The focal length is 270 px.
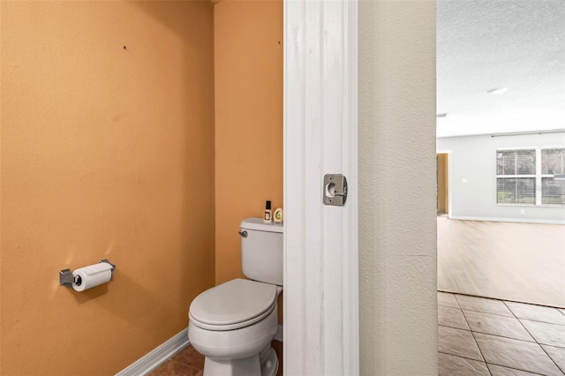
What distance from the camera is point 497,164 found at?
22.7 feet

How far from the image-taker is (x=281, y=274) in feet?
5.09

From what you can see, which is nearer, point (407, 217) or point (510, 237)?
point (407, 217)

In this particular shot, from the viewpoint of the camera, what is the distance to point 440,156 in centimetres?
834

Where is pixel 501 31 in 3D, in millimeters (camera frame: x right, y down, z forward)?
(1746, -1247, 2162)

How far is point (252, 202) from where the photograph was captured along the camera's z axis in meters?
1.83

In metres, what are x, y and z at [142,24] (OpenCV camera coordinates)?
(-0.74, -0.87, 1.45)

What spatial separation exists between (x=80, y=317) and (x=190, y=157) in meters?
0.99

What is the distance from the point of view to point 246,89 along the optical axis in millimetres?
1837

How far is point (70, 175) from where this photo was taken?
3.80ft

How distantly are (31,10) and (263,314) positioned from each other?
1.53m

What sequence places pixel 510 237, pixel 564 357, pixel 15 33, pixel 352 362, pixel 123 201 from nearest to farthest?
pixel 352 362 → pixel 15 33 → pixel 123 201 → pixel 564 357 → pixel 510 237

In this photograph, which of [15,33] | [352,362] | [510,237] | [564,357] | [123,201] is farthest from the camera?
[510,237]

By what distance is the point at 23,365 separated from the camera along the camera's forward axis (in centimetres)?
102

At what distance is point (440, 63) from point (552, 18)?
87 centimetres

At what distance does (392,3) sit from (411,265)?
2.06 ft

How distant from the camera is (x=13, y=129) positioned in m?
0.99

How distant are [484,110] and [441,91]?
63.8 inches

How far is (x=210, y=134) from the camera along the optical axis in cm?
191

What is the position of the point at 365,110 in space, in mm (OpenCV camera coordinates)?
(204, -191, 672)

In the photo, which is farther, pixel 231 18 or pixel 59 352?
pixel 231 18

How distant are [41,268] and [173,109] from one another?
3.31 feet

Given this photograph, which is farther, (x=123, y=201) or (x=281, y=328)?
(x=281, y=328)
